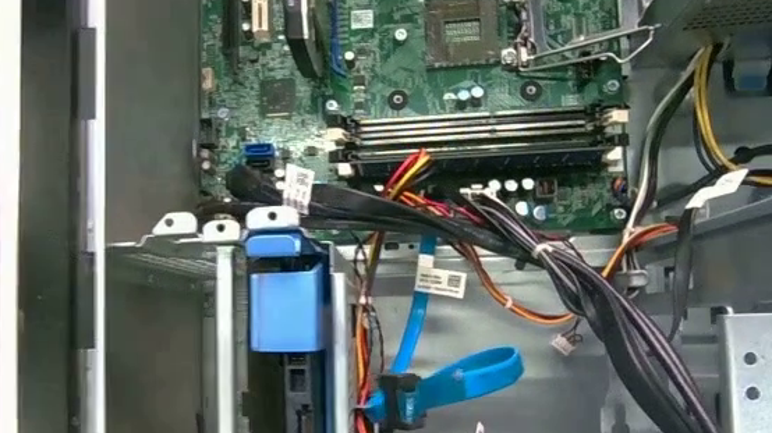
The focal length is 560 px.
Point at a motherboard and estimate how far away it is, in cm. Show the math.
Pixel: (349, 61)
Edges: (202, 85), (625, 92)
Size in the image = √((625 - 202)² + (92 - 85)²) = 423 px
Actual size ≈ 24.3 cm
Depth = focal length × actual size / size in the image = 560 × 24.3 / 423 = 32.2 cm
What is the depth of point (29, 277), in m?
0.176
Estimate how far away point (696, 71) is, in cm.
28.4
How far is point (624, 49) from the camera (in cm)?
29.4
